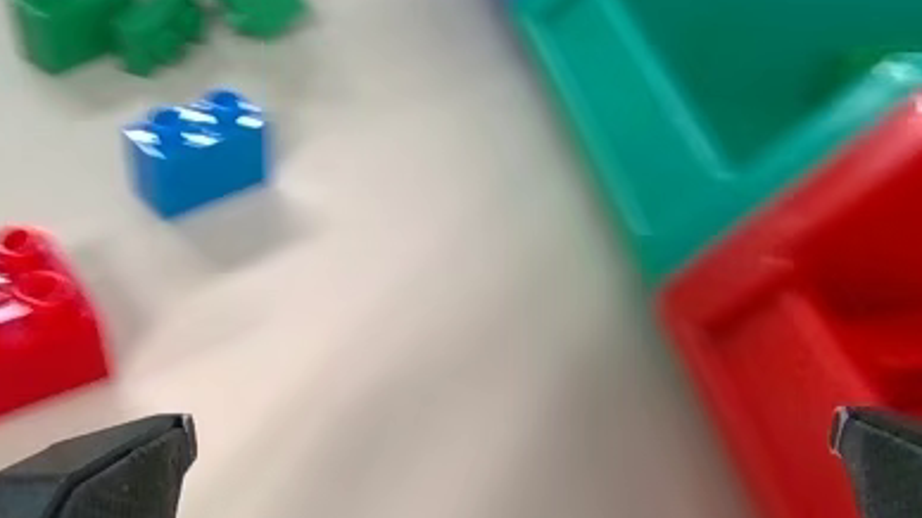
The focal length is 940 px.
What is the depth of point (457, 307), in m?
0.230
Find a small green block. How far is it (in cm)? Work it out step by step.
Position in the image: (65, 13)
Edges: (18, 33), (130, 1)
Span in pixels = √((130 - 18)² + (33 - 1)²) = 116 px
Actual span ≈ 3.2 cm
Depth = focal length · actual span / span in pixels = 940 · 3.2 / 116 = 25.9 cm
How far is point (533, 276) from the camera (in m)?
0.240
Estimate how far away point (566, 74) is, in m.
0.251
